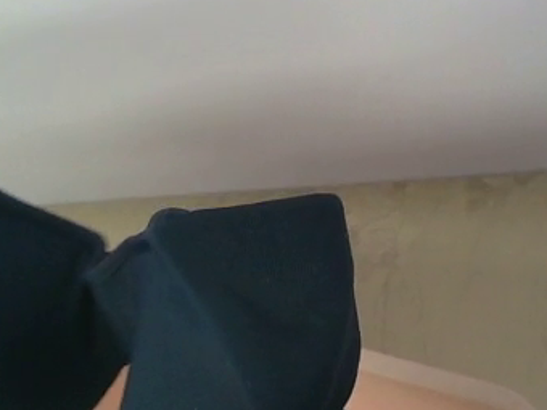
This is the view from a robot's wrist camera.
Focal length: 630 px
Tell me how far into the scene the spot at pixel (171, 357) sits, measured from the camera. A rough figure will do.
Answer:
0.13 m
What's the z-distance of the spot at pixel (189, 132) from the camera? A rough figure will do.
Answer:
0.60 m
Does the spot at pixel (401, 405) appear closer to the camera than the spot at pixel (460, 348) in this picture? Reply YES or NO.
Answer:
YES
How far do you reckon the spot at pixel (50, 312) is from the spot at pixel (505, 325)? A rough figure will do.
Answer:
0.34 m
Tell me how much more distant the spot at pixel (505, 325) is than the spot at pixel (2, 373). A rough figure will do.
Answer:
0.23 m
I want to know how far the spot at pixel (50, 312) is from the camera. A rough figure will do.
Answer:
0.23 m
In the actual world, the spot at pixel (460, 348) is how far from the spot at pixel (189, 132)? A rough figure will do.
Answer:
0.31 m
